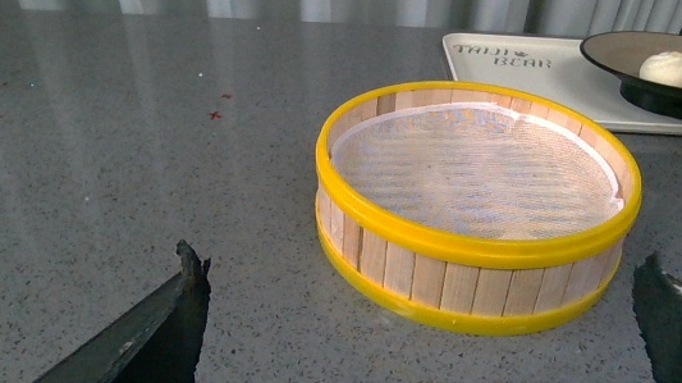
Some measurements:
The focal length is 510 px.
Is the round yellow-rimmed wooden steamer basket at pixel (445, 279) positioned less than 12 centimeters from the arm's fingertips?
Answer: No.
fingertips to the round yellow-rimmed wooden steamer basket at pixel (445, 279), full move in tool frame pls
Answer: Right: 3.3 centimeters, down: 12.0 centimeters and forward: 13.6 centimeters.
